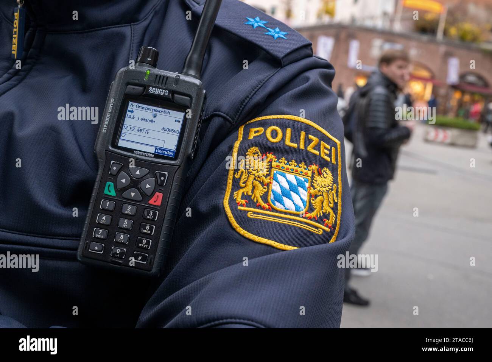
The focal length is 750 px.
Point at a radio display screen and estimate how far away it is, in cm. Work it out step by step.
Position in the image: (150, 129)
Edge pixels: (122, 125), (180, 132)
Span in the image = √((180 - 122)² + (132 - 125)²) = 58 px
Physical span ≈ 4.0 cm
Depth = focal length × physical span / span in the image = 750 × 4.0 / 58 = 51.7 cm
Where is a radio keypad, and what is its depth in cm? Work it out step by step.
Position in the image: (128, 214)
Edge pixels: (119, 263), (142, 162)
Span in the image = √((142 - 119)² + (263 - 162)²) = 104 px
Physical span ≈ 6.9 cm
Depth = focal length × physical span / span in the image = 750 × 6.9 / 104 = 49.8 cm
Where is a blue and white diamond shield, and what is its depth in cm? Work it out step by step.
Position in the image: (288, 191)
Edge pixels: (274, 170), (301, 211)
Span in the image = √((301 - 274)² + (211 - 170)²) = 49 px
Physical span ≈ 3.2 cm
Depth = focal length × physical span / span in the image = 750 × 3.2 / 49 = 49.0 cm
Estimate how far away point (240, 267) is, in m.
0.468
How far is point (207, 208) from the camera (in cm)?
49.6
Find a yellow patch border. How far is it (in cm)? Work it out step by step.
Position in the image: (231, 178)
Edge pixels: (250, 239), (305, 119)
Span in the image = √((305 - 250)² + (239 - 119)²) = 132 px
Physical span ≈ 8.6 cm
Depth = focal length × physical span / span in the image = 750 × 8.6 / 132 = 48.9 cm
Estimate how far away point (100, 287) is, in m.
0.516
